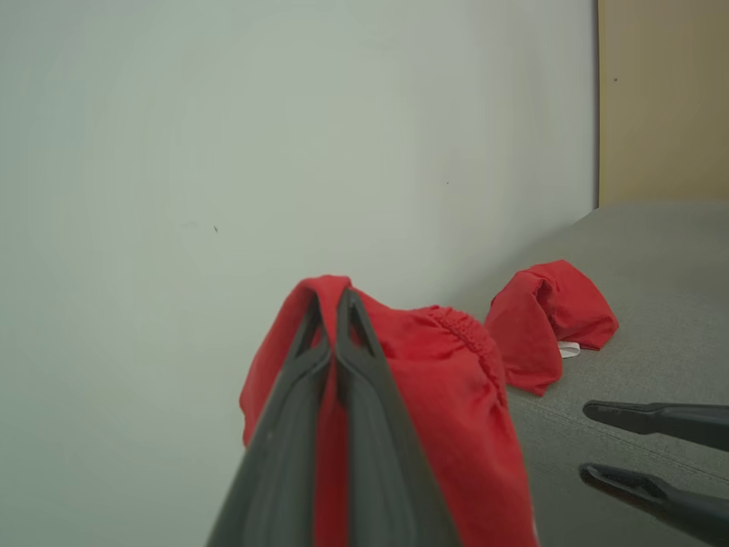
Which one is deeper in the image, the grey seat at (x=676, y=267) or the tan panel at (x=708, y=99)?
the tan panel
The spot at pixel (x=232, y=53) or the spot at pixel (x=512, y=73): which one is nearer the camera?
the spot at pixel (x=232, y=53)
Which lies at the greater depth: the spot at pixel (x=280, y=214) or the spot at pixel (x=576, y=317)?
the spot at pixel (x=280, y=214)
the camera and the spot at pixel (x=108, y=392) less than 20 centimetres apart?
no
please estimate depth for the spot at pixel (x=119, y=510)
47.5 centimetres
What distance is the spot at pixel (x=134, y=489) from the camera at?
48.8 centimetres
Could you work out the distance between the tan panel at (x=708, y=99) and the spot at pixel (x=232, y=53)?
126.4 centimetres
